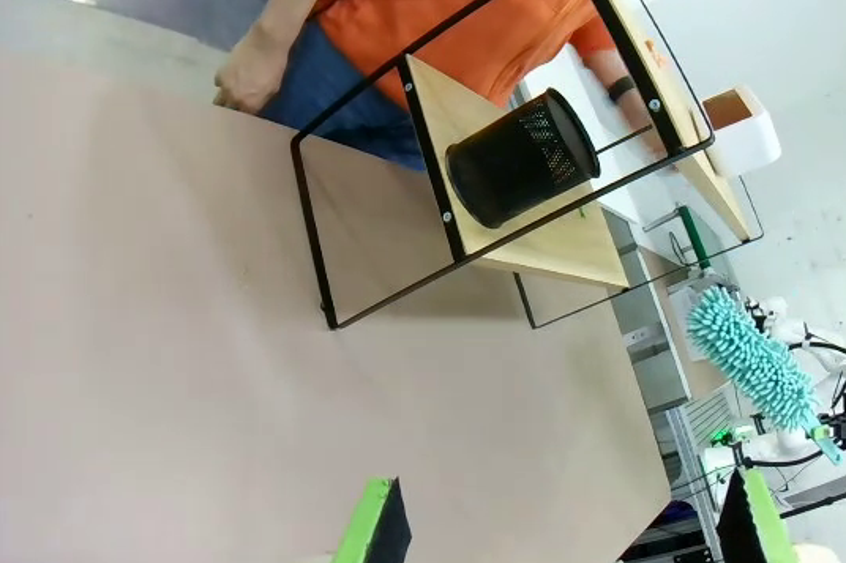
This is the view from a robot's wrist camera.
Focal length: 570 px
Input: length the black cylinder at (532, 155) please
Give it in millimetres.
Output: 108
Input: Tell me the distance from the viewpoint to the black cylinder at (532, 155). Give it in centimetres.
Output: 40.0
